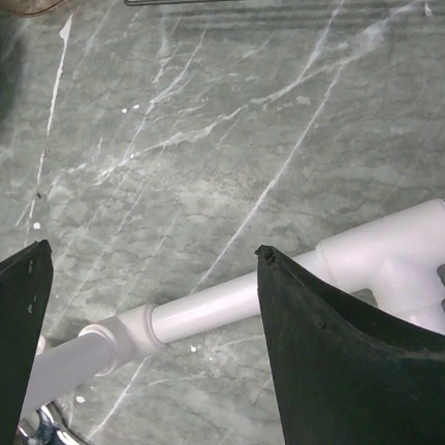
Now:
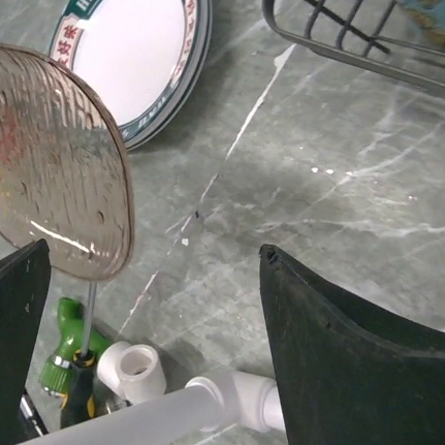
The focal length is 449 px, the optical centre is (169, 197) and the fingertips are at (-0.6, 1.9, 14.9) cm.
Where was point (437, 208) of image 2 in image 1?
[224, 99]
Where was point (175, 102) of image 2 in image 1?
out of view
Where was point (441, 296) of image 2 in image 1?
[253, 165]
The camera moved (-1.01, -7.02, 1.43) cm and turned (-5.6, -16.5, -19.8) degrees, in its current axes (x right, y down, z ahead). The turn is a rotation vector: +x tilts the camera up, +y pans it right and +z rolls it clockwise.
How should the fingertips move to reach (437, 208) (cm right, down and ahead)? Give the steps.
In image 1: (224, 99)
Lens distortion: small
With the camera's turn undone = (224, 99) rotated by (5.6, 16.5, 19.8) degrees = (408, 93)
Parallax in y = 93 - 208 = -115 px
Pixels from centre = 93 - 197 = -104 px
Depth = (focal length * move down - pixels from centre * move ahead) / parallax = (449 * (-7.02) - (-104) * 1.43) / (-115) = (-3151.98 - (-148.72)) / (-115) = -3003.26 / (-115) = 26.1 cm
Right of the camera = (x - centre x) * depth / focal length = (437 - 169) * 26.1 / 449 = 15.6 cm
Down from the camera = (y - centre y) * depth / focal length = (208 - 197) * 26.1 / 449 = 0.6 cm
Offset = (right, down, depth) - fingertips = (15.6, 0.6, 26.1) - (-0.6, 1.9, 14.9) = (16.2, -1.3, 11.2) cm
Would closing now pinch that exact spot? no
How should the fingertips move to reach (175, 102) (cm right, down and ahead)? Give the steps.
In image 1: out of view, so can't triangulate
Depth by eye ~ 36.4 cm
Right of the camera = (x - centre x) * depth / focal length = (175 - 169) * 36.4 / 449 = 0.5 cm
Down from the camera = (y - centre y) * depth / focal length = (102 - 197) * 36.4 / 449 = -7.7 cm
Offset = (right, down, depth) - fingertips = (0.5, -7.7, 36.4) - (-0.6, 1.9, 14.9) = (1.1, -9.6, 21.5) cm
Would closing now pinch that exact spot? no
